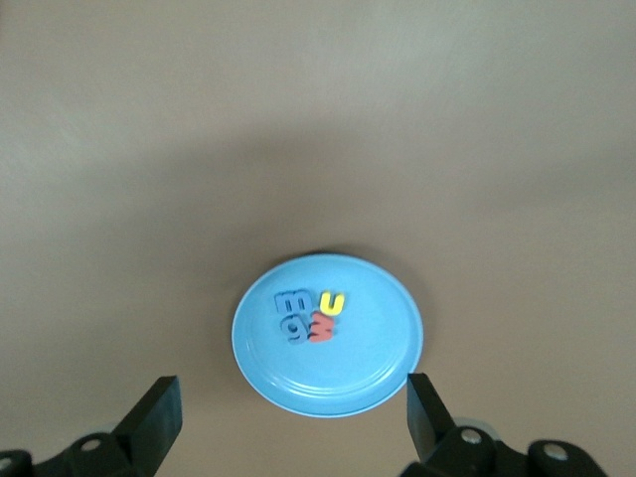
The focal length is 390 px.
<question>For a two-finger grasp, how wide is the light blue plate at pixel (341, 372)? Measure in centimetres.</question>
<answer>19.4</answer>
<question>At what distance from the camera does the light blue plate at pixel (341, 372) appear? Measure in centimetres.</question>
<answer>42.5</answer>
